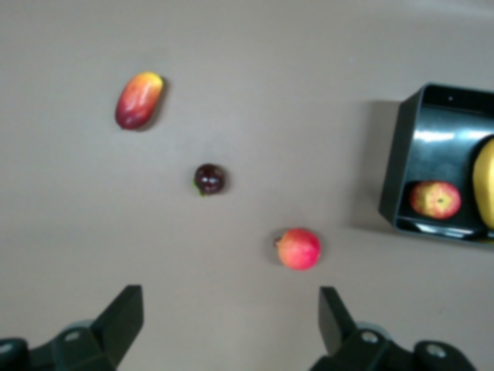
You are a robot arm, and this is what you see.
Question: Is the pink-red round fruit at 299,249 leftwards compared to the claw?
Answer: no

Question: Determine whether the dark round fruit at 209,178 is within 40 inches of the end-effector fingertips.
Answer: yes

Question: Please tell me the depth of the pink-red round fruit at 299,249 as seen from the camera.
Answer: 21 inches

